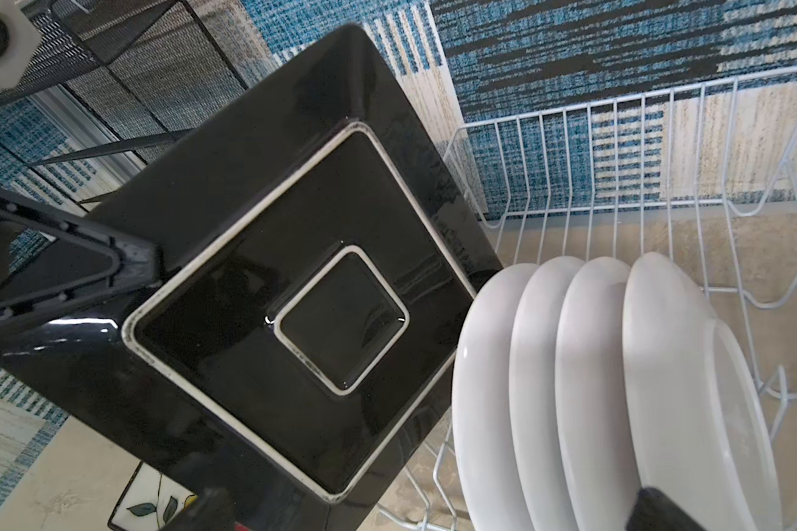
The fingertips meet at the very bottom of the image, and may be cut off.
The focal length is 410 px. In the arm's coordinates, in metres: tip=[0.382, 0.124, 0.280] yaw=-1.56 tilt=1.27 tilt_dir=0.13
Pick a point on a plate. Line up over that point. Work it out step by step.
Plate: at (481, 418)
Going straight down, the gripper lands: below the picture
Error right in the picture ≈ -0.007 m
Error up in the picture ≈ 0.068 m
Picture right, in the arm's axes = (cos(yaw), sin(yaw)) = (cos(-1.56), sin(-1.56)) = (0.011, -1.000)
Picture up, in the arm's axes = (-sin(yaw), cos(yaw)) = (1.000, 0.011)
Move = error right × picture right + error up × picture up = -0.007 × (0.011, -1.000) + 0.068 × (1.000, 0.011) = (0.068, 0.008) m
Goal = tip + move = (0.382, 0.124) + (0.068, 0.008) = (0.450, 0.132) m
Distance to move = √(0.068² + 0.008²) = 0.068 m
Lined up before moving (within 0.02 m)? 0.068 ≥ 0.02, so no
